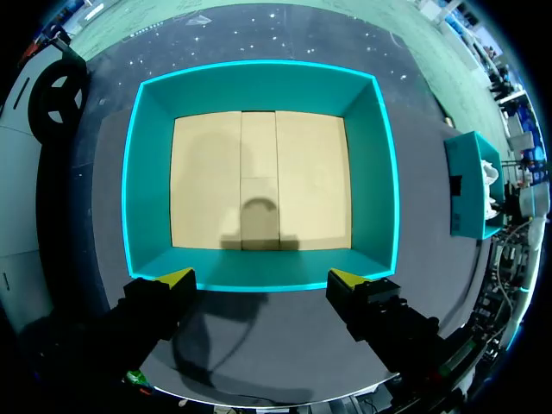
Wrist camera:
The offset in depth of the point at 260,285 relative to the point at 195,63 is -11.4 centimetres.
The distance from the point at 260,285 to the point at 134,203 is 20.5 centimetres.
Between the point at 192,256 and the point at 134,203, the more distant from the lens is the point at 192,256.
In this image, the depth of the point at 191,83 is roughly 21.7 centimetres.
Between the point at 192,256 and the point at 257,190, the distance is 16.2 centimetres.
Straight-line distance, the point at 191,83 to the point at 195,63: 19.2 centimetres.
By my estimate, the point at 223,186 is 32.4 centimetres from the camera.
